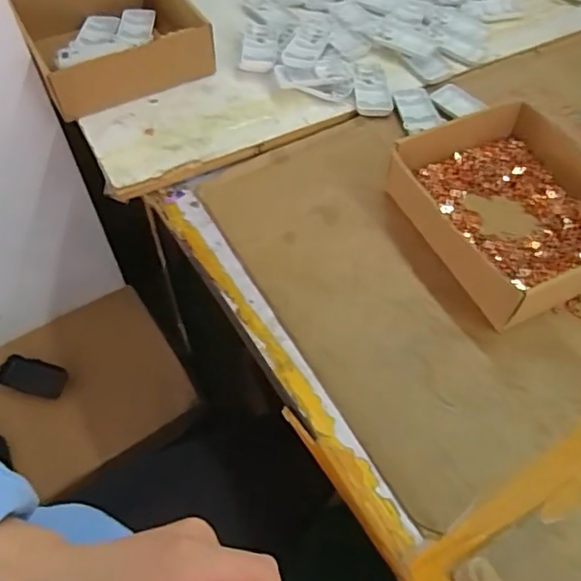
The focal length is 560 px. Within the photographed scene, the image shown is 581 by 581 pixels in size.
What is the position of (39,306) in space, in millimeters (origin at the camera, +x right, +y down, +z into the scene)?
(-417, 25, 943)

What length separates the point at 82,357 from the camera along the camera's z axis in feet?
3.122

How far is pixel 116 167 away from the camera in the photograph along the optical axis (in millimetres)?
616

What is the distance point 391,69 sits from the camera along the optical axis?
0.733m

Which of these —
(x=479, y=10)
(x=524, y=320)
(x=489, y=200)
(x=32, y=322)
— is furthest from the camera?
(x=32, y=322)

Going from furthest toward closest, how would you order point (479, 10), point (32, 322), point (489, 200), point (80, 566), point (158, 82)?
point (32, 322), point (479, 10), point (158, 82), point (489, 200), point (80, 566)

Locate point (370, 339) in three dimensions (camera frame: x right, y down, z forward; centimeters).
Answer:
(7.6, 4.6, 52.9)

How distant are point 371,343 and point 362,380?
0.121ft

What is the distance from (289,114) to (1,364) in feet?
2.049

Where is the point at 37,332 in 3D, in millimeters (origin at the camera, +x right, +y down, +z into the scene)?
(-426, 69, 958)

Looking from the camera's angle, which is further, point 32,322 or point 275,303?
point 32,322

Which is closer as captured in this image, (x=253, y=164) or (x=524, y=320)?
(x=524, y=320)

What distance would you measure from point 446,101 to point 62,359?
720 mm

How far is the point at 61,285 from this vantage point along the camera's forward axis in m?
0.941

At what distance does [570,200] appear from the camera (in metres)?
0.589

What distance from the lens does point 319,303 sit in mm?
550

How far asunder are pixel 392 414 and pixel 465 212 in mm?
237

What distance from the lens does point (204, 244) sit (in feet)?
1.970

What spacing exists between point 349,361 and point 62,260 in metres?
0.585

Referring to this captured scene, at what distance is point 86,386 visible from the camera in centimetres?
92.9

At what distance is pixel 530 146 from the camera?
2.018 ft

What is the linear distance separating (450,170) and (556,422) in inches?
11.29

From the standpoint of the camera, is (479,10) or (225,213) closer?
(225,213)
